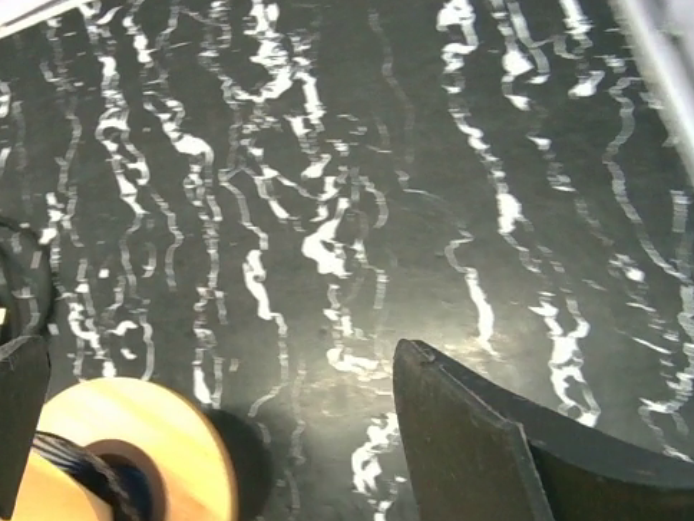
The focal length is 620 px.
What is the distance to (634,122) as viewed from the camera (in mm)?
444

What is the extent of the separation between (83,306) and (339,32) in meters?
0.292

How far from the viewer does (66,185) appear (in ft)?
1.609

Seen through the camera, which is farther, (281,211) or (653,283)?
(281,211)

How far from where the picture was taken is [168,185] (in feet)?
1.569

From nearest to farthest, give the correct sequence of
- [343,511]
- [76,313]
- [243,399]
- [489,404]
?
[489,404], [343,511], [243,399], [76,313]

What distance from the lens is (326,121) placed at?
1.556ft

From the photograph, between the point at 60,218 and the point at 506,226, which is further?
the point at 60,218

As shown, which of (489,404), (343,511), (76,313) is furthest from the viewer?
(76,313)

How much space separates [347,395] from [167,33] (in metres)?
0.335

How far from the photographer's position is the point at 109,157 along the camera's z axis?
492 mm

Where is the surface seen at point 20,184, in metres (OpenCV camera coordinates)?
(-0.279, -0.066, 0.497)

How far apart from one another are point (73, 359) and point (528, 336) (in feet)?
1.068

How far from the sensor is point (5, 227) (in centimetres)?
48.7

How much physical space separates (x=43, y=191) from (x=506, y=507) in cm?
49.6

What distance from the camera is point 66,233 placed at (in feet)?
1.571

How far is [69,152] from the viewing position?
498 mm

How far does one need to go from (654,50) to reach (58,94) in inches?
18.08

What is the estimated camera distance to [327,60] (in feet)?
1.600

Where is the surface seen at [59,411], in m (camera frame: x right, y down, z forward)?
(-0.144, 0.075, 0.291)

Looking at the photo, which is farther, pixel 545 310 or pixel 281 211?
pixel 281 211

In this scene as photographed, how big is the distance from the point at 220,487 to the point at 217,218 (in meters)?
0.238

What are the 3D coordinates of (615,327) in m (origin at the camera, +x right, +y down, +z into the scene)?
(0.163, 0.042, 0.412)
